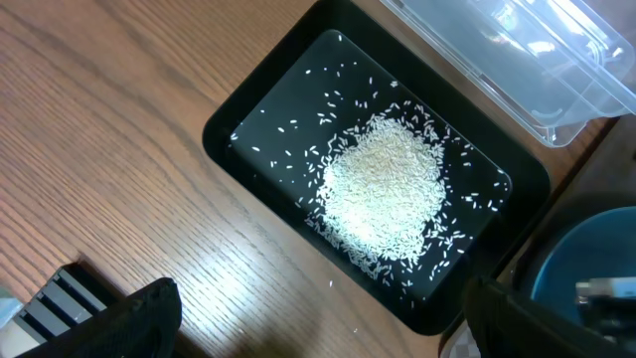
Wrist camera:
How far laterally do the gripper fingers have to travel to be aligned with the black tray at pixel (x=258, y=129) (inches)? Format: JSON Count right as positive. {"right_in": -2.3}
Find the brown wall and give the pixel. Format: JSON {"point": null}
